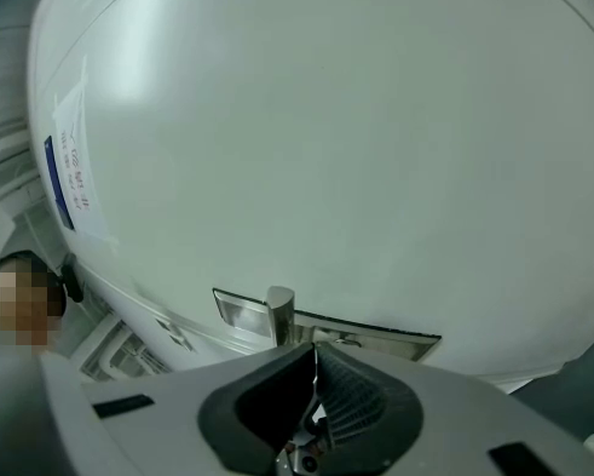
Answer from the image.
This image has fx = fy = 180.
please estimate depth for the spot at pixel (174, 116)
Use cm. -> 17.9cm.
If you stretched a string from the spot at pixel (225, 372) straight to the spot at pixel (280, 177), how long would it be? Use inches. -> 6.5in
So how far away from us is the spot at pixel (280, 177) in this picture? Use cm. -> Roughly 17.9cm from the viewpoint.
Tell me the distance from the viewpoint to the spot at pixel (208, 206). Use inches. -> Around 8.7in.
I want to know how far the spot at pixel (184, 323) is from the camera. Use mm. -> Roughly 422mm from the viewpoint.
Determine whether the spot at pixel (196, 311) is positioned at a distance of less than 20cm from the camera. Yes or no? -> no
